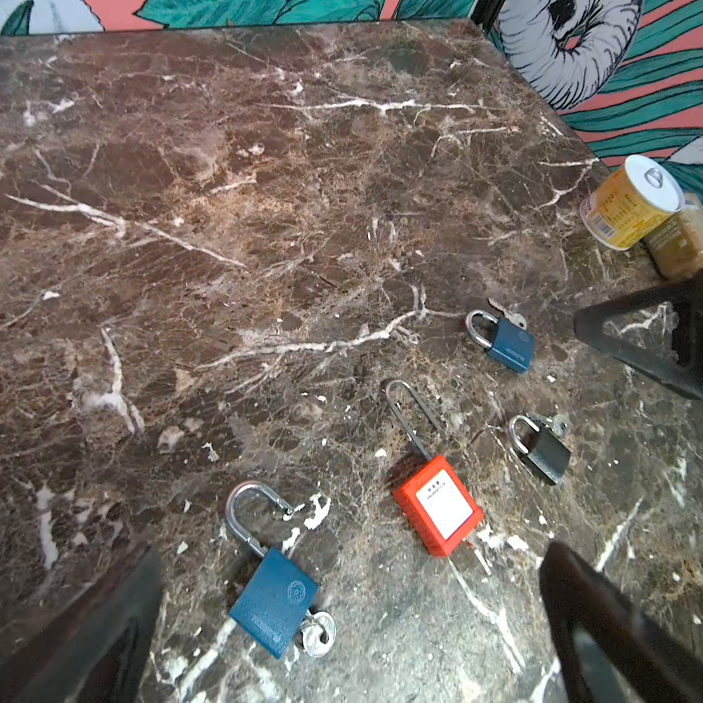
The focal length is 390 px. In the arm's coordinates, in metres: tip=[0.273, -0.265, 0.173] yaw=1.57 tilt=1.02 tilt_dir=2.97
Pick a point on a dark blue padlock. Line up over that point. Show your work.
Dark blue padlock: at (270, 608)
Going straight down, the gripper lands at: (270, 579)
Offset right in the picture ≈ 0.002 m
Offset up in the picture ≈ -0.013 m
Picture right, in the arm's axes = (cos(yaw), sin(yaw)) = (cos(1.57), sin(1.57)) = (0.001, 1.000)
Picture up, in the arm's axes = (-sin(yaw), cos(yaw)) = (-1.000, 0.001)
Move = offset right × picture right + offset up × picture up = 0.002 × (0.001, 1.000) + (-0.013) × (-1.000, 0.001) = (0.013, 0.002) m
Goal = tip + move = (0.273, -0.265) + (0.013, 0.002) = (0.286, -0.263) m
Distance to move = √(0.013² + 0.002²) = 0.013 m
Lined up already (within 0.02 m)? 0.013 < 0.02, so yes
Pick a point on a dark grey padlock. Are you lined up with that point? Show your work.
Dark grey padlock: at (547, 455)
Going straight down, the gripper lands at: (270, 579)
Offset right in the picture ≈ 0.201 m
Offset up in the picture ≈ 0.075 m
Picture right, in the arm's axes = (cos(yaw), sin(yaw)) = (cos(1.57), sin(1.57)) = (0.001, 1.000)
Picture up, in the arm's axes = (-sin(yaw), cos(yaw)) = (-1.000, 0.001)
Move = offset right × picture right + offset up × picture up = 0.201 × (0.001, 1.000) + 0.075 × (-1.000, 0.001) = (-0.075, 0.201) m
Goal = tip + move = (0.273, -0.265) + (-0.075, 0.201) = (0.198, -0.064) m
Distance to move = √((-0.075)² + 0.201²) = 0.215 m
Lined up (within 0.02 m)? 0.215 ≥ 0.02, so no
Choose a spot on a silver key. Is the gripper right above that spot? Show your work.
Silver key: at (516, 318)
Going straight down, the gripper lands at: (270, 579)
Offset right in the picture ≈ 0.210 m
Offset up in the picture ≈ 0.196 m
Picture right, in the arm's axes = (cos(yaw), sin(yaw)) = (cos(1.57), sin(1.57)) = (0.001, 1.000)
Picture up, in the arm's axes = (-sin(yaw), cos(yaw)) = (-1.000, 0.001)
Move = offset right × picture right + offset up × picture up = 0.210 × (0.001, 1.000) + 0.196 × (-1.000, 0.001) = (-0.196, 0.210) m
Goal = tip + move = (0.273, -0.265) + (-0.196, 0.210) = (0.077, -0.055) m
Distance to move = √((-0.196)² + 0.210²) = 0.287 m
Lined up (within 0.02 m)? 0.287 ≥ 0.02, so no
